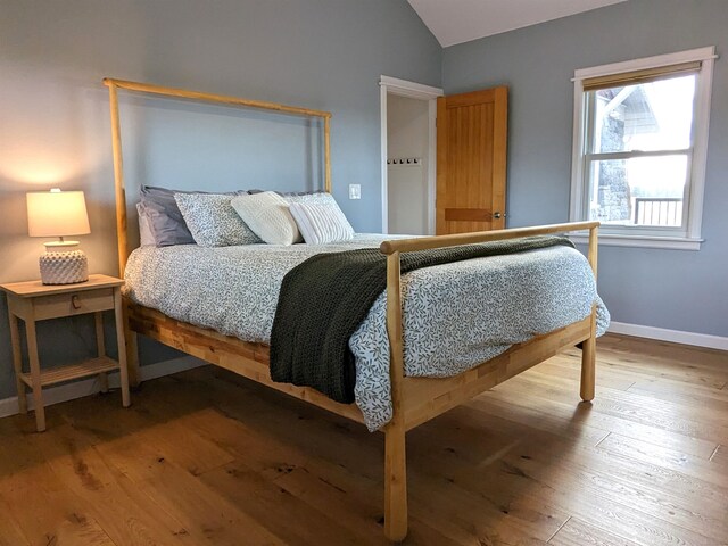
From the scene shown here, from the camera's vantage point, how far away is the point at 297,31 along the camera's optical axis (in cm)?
358

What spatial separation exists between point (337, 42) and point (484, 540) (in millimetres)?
3417

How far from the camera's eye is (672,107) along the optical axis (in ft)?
11.9

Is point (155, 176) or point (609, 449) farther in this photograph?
point (155, 176)

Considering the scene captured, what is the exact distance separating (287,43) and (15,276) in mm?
2195

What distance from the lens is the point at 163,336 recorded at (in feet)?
8.68

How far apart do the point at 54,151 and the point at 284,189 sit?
1420 mm

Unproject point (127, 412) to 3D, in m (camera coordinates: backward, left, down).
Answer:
(-2.61, 1.18, 0.69)

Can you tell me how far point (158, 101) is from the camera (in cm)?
298

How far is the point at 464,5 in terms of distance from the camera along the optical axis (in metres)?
4.20

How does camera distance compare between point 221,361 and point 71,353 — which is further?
point 71,353

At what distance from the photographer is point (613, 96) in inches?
154

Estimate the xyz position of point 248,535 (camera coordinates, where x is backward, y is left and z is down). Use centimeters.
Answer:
(-162, 36, 81)

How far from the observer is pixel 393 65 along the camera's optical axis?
4277 mm

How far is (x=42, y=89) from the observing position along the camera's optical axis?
2.58 m

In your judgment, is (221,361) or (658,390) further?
(658,390)

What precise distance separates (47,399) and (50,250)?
802 millimetres

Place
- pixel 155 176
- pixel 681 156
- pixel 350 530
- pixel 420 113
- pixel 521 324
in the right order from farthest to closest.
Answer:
pixel 420 113
pixel 681 156
pixel 155 176
pixel 521 324
pixel 350 530

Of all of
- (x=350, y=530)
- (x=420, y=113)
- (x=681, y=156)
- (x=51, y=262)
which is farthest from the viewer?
(x=420, y=113)

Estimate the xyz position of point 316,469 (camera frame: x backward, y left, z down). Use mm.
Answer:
(-2029, 183, 762)

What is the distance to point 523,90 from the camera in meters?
4.26

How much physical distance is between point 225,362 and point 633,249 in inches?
121

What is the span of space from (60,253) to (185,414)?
0.97m
